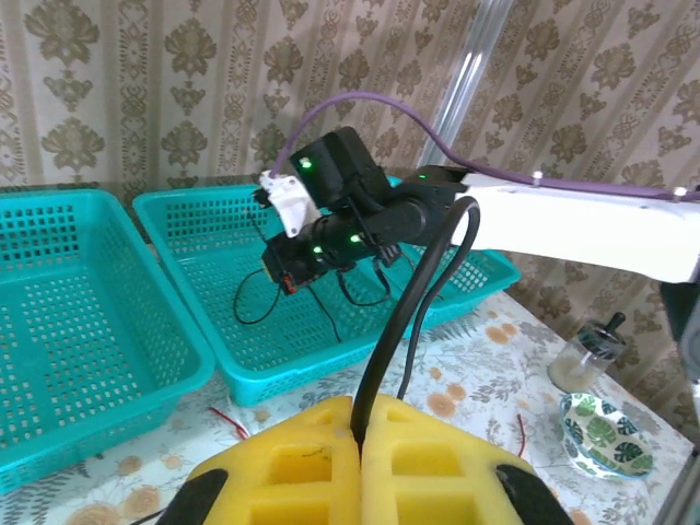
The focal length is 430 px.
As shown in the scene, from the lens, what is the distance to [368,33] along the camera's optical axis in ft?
2.307

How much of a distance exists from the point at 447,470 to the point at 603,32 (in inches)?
33.75

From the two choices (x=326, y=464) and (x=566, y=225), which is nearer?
(x=326, y=464)

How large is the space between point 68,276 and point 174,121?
254mm

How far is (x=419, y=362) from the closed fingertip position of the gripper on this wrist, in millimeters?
558

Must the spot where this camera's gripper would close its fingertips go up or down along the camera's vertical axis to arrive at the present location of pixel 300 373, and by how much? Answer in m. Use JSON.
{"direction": "down", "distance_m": 0.087}

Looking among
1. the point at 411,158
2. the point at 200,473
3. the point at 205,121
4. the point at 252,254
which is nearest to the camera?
the point at 200,473

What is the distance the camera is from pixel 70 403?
433 mm

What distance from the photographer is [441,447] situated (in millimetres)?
71

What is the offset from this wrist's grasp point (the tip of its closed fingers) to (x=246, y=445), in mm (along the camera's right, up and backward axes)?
(-20, 3, 22)

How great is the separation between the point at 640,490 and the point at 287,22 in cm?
80.3

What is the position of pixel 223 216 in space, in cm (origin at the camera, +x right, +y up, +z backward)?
(-20.6, 7.5, -67.6)

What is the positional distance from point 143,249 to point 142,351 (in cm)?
11.8

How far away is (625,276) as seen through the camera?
2.431ft

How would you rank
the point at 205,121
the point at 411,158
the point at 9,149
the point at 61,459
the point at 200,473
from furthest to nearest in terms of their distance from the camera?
1. the point at 411,158
2. the point at 205,121
3. the point at 9,149
4. the point at 61,459
5. the point at 200,473

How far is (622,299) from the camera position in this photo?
750 millimetres

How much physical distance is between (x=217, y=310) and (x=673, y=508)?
2.138 ft

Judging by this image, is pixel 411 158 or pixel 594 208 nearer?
pixel 594 208

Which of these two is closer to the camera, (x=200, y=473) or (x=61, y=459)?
(x=200, y=473)

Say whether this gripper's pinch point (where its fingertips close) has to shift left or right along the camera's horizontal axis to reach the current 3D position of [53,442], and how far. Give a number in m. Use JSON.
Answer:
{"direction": "left", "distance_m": 0.220}

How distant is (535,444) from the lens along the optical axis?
1.862ft

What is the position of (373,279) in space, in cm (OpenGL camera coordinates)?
(2.9, -2.4, -62.1)

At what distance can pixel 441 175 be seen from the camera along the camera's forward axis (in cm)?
39.0

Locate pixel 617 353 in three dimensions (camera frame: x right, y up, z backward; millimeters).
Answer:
(383, -132, -613)

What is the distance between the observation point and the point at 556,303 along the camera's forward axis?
2.773 ft

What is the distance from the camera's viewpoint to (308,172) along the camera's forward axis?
40.0 centimetres

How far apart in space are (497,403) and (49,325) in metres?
0.590
